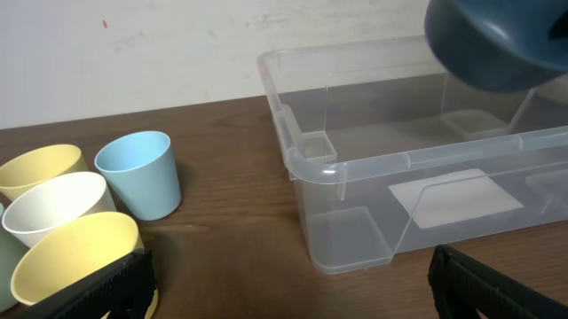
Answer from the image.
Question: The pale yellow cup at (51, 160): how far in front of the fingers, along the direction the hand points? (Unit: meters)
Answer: The pale yellow cup at (51, 160): 0.217 m.

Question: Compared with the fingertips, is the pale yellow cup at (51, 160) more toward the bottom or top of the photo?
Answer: The pale yellow cup at (51, 160) is nearer the top of the photo than the fingertips.

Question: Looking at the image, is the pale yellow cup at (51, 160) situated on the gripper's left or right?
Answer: Left, no doubt.

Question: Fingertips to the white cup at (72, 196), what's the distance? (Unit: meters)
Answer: Something like 0.283 m.

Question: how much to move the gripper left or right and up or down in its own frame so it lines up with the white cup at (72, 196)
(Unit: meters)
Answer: The in-plane displacement from the gripper axis to the white cup at (72, 196) amounts to 0.212 m to the left and 0.085 m down.

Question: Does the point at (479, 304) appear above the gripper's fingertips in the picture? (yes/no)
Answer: No.

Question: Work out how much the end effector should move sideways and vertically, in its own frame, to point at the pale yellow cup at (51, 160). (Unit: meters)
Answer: Shift 0.263 m to the left and 0.070 m down.

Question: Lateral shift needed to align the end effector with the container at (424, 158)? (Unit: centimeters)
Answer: It's 9.1 cm to the right.

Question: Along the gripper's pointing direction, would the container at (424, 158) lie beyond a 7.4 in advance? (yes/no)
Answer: No.

